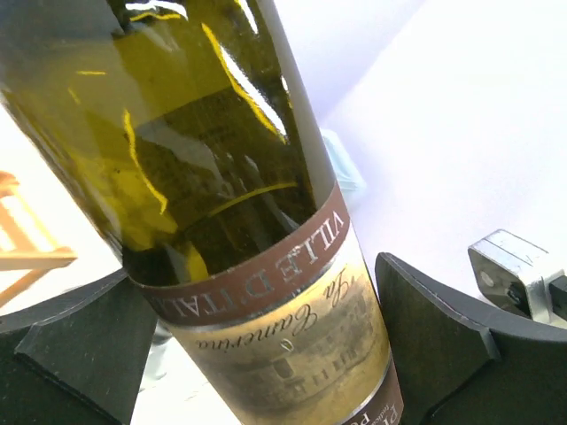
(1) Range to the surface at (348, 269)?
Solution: 102mm
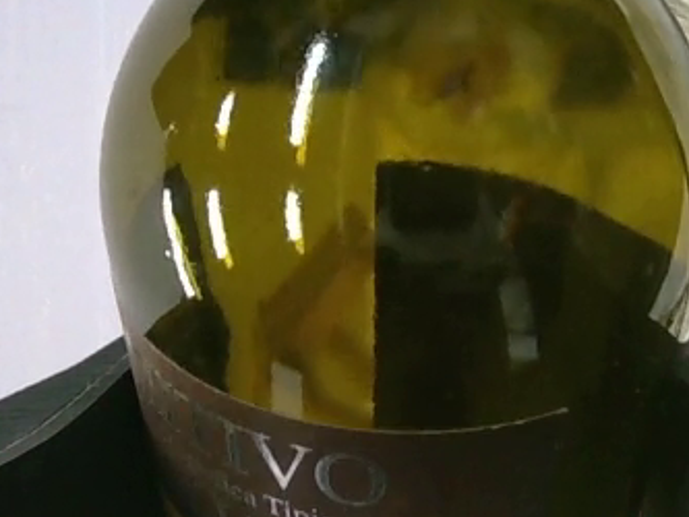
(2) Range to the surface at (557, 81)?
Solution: 72mm
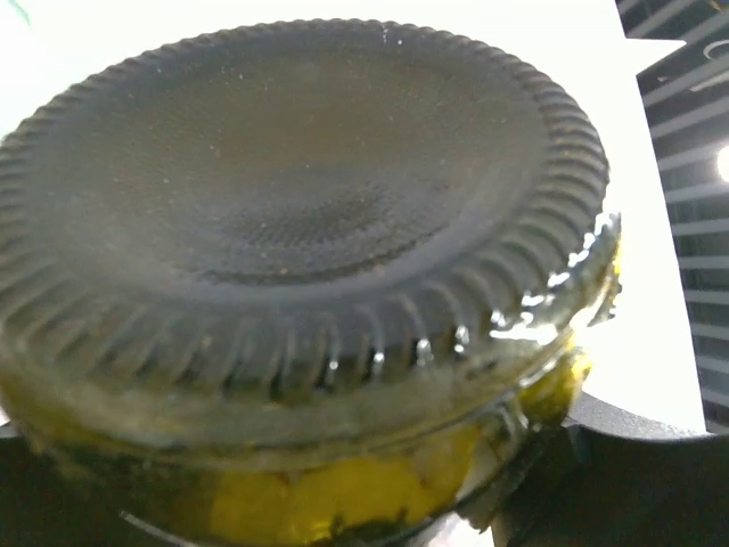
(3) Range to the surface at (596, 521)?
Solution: 30mm
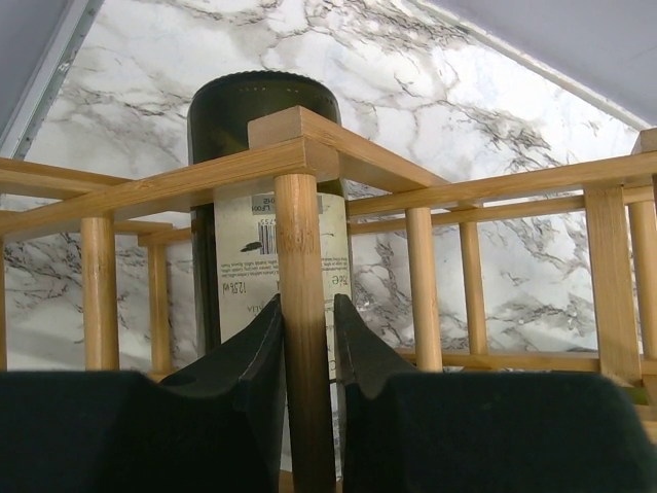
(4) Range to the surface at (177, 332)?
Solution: 324mm
